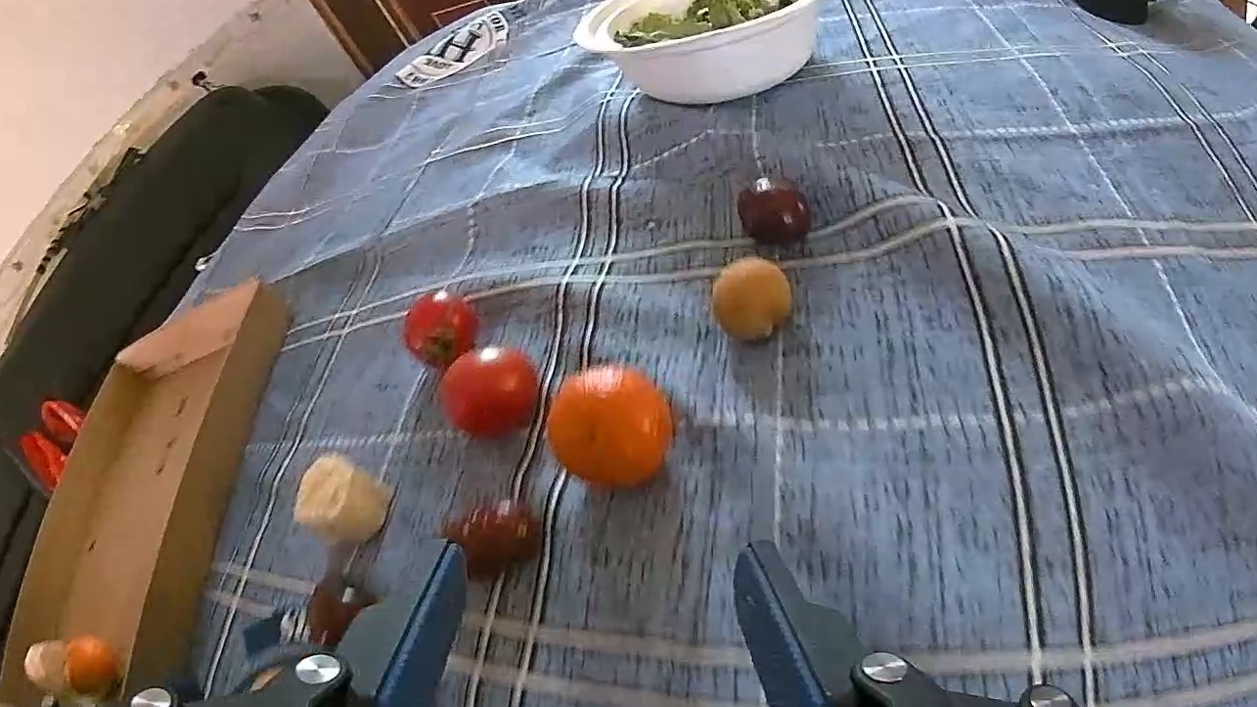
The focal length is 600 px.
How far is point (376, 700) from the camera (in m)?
0.071
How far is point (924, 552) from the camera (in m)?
0.135
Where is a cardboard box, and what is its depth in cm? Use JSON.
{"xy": [121, 554], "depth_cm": 28.2}
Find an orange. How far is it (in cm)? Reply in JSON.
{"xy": [610, 422], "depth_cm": 16.6}
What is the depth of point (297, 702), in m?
0.066
